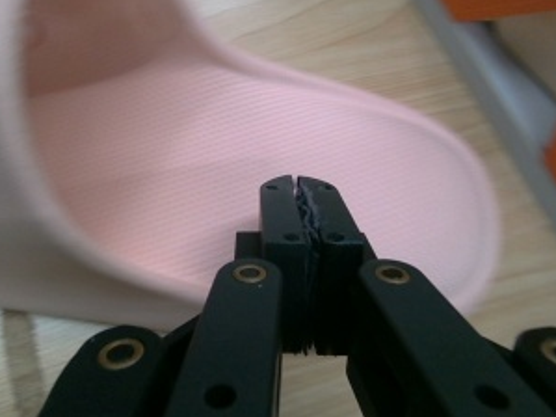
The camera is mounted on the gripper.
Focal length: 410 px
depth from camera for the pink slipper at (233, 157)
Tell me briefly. Looks like 5.1 inches.
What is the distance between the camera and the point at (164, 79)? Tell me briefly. Around 5.1 inches.
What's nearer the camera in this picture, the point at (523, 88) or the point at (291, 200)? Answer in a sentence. The point at (291, 200) is in front.
